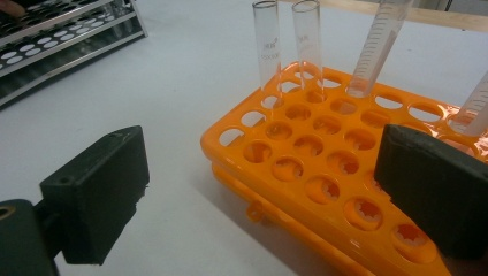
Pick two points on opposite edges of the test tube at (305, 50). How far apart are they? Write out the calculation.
Actual size ≈ 1.4 cm
Edge pixels: (297, 51), (320, 50)
Size in the image = √((320 - 297)² + (51 - 50)²) = 23 px
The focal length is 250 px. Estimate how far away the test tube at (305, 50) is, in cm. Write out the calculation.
Distance from the camera = focal length × actual size / size in the image = 250 × 1.4 / 23 = 15.2 cm
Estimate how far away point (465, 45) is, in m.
0.288
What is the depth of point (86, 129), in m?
0.274
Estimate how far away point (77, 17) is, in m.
0.369
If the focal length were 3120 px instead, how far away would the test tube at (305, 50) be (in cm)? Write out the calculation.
Distance from the camera = focal length × actual size / size in the image = 3120 × 1.4 / 23 = 189.9 cm
